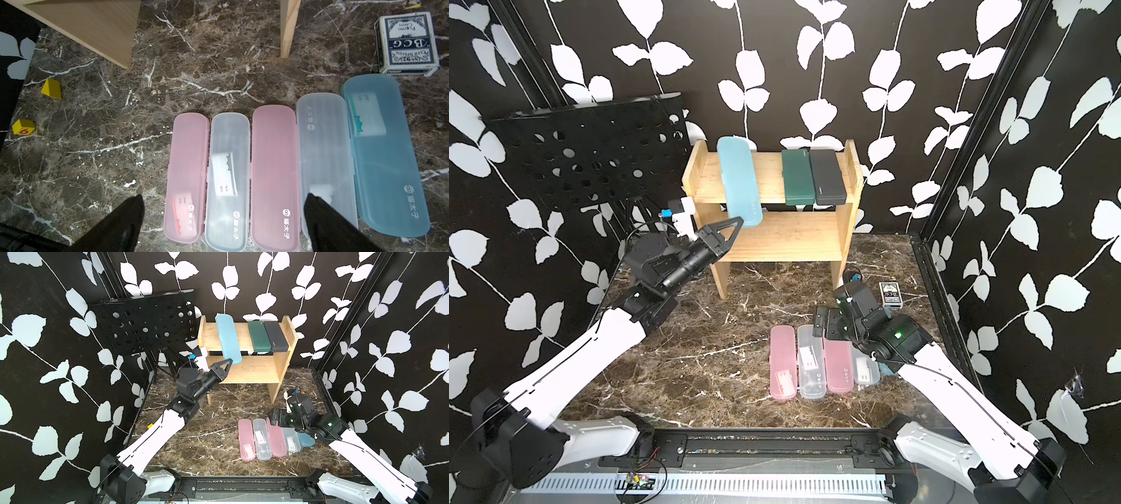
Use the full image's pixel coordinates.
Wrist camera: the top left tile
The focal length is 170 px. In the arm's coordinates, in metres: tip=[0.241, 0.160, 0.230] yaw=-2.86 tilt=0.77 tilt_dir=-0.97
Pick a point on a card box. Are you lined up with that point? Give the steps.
Card box: pixel (406, 42)
Going straight down, the gripper lands at: (258, 171)
Gap right in the picture ≈ 0.243 m
Gap up in the picture ≈ 0.189 m
Picture right, in the arm's axes = (cos(yaw), sin(yaw)) = (cos(-2.86), sin(-2.86)) = (-0.961, -0.278)
Picture up, in the arm's axes = (-sin(yaw), cos(yaw)) = (0.278, -0.961)
Move = gap right * picture right + gap up * picture up = 0.243 * (-0.961, -0.278) + 0.189 * (0.278, -0.961) = (-0.181, -0.249) m
Target = tip + move = (0.241, 0.160) + (-0.181, -0.249) = (0.060, -0.089) m
Distance to move = sqrt((-0.181)^2 + (-0.249)^2) = 0.308 m
Lined up (within 0.02 m)? 0.308 >= 0.02, so no
